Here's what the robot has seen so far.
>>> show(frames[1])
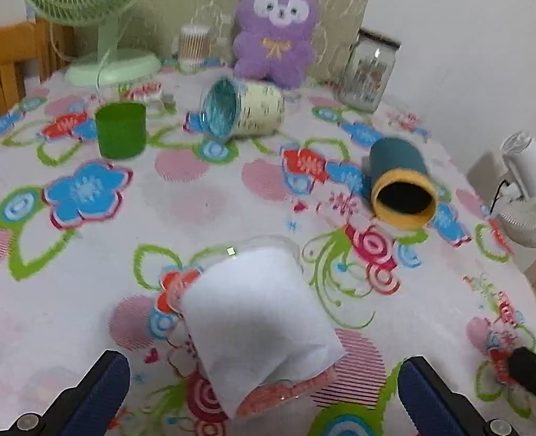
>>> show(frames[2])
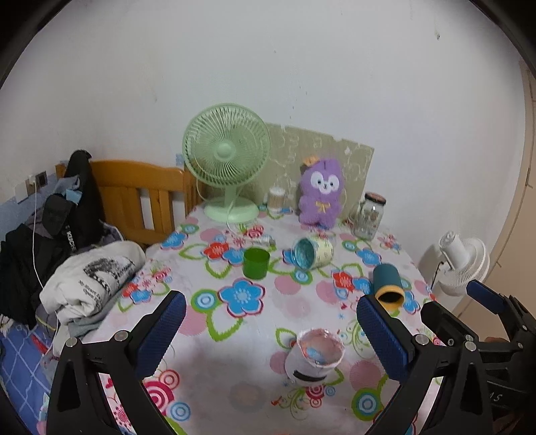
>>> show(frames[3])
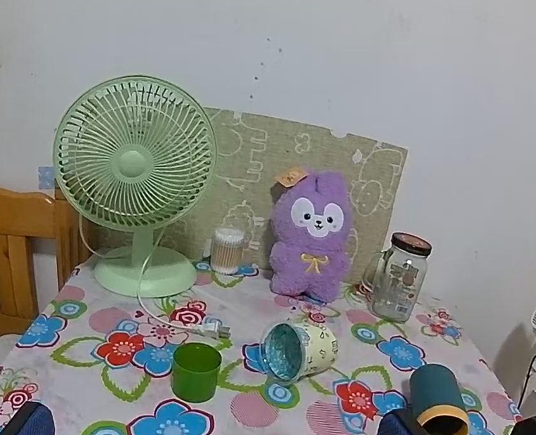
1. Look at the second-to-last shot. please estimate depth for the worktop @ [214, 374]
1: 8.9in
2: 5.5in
1
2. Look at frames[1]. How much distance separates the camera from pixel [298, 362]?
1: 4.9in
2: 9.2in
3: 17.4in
1
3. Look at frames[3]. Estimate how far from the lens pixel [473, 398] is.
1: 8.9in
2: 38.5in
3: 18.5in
3
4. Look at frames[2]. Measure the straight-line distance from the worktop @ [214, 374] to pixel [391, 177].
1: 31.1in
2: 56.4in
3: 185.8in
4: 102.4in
1
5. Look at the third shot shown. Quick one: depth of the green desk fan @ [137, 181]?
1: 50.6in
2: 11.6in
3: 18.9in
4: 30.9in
3
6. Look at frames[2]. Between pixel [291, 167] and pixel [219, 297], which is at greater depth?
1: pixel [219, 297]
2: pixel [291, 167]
2
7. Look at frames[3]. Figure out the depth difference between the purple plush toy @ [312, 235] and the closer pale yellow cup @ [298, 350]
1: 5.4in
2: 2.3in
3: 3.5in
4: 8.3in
4
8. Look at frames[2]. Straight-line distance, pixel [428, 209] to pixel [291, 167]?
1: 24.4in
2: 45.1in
1
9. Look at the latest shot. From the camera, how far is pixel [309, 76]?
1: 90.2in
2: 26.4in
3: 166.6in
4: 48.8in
2
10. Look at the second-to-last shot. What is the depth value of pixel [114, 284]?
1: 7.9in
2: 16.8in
2
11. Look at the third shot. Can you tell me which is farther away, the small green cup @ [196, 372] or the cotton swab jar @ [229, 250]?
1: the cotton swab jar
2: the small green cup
1
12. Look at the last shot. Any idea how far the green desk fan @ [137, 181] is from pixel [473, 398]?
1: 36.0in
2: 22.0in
2
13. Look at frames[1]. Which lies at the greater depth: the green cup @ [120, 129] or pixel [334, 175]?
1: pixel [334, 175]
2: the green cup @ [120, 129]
1
